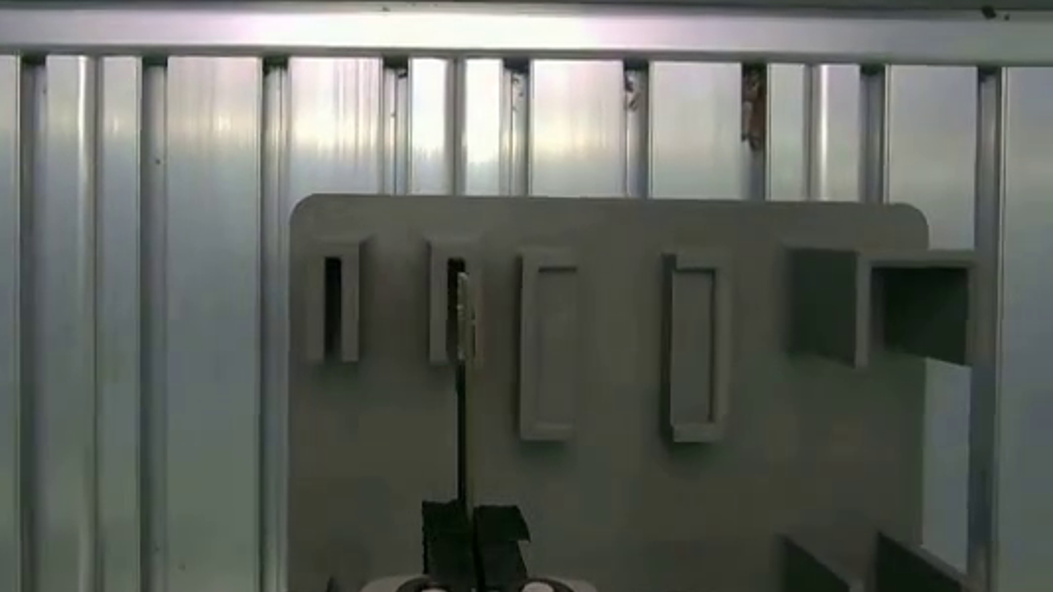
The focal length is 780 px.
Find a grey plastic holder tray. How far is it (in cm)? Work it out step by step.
Pixel: (701, 371)
Edges: (290, 426), (921, 446)
Size in pixels = √((921 - 290)² + (446 - 426)²) = 631 px
True size ≈ 20.6 cm
Depth = focal length · true size / size in pixels = 780 · 20.6 / 631 = 25.5 cm
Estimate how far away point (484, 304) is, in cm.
24.9
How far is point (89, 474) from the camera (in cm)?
25.9
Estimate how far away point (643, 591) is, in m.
0.252
